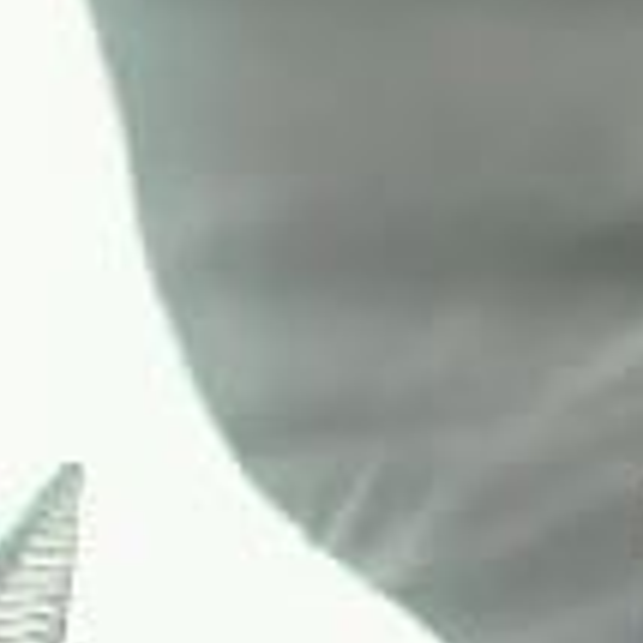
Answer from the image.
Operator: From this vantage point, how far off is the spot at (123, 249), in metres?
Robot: 0.230 m
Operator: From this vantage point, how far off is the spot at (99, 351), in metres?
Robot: 0.246 m
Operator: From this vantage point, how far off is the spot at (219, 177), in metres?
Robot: 0.224 m
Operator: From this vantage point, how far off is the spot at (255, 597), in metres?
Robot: 0.317 m
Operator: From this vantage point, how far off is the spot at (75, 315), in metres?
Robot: 0.238 m
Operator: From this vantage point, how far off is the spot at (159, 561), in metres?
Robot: 0.296 m
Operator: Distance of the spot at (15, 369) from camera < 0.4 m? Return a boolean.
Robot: true
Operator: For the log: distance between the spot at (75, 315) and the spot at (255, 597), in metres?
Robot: 0.103 m
